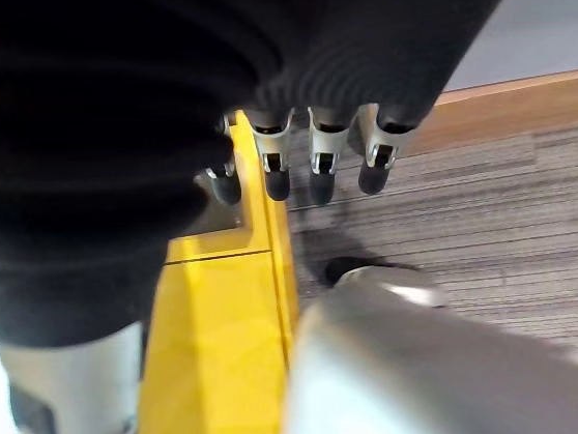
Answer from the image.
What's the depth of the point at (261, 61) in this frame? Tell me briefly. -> The estimated depth of the point at (261, 61) from the camera is 0.065 m.
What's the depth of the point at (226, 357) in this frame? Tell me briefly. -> The estimated depth of the point at (226, 357) from the camera is 0.413 m.
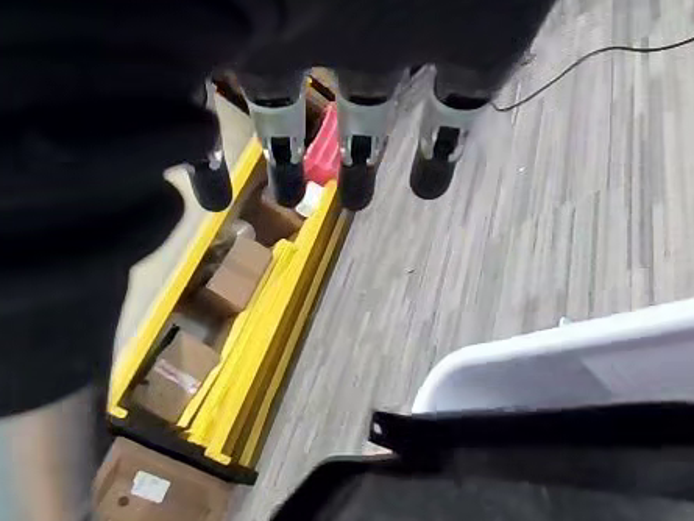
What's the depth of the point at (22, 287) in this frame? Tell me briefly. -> The estimated depth of the point at (22, 287) from the camera is 0.050 m.
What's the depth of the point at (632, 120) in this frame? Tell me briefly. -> The estimated depth of the point at (632, 120) from the camera is 1.050 m.
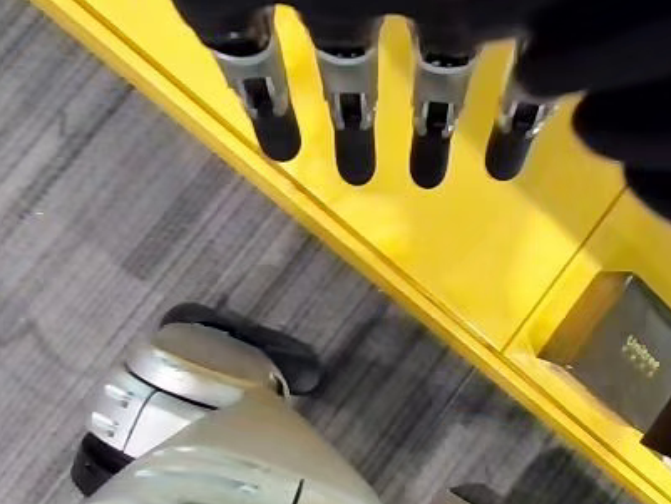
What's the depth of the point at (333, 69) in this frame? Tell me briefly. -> The estimated depth of the point at (333, 69) from the camera is 0.142 m.
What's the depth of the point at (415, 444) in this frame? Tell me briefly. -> The estimated depth of the point at (415, 444) from the camera is 0.694 m.
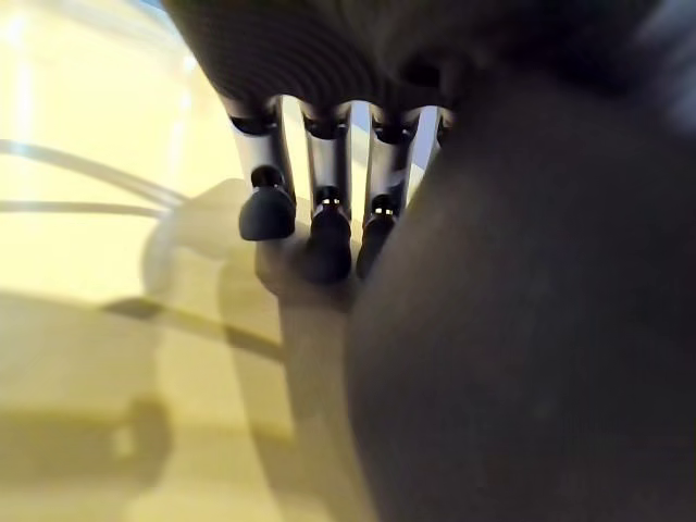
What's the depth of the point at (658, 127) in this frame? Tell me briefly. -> The estimated depth of the point at (658, 127) from the camera is 0.043 m.
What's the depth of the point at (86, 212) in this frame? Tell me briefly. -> The estimated depth of the point at (86, 212) from the camera is 0.073 m.
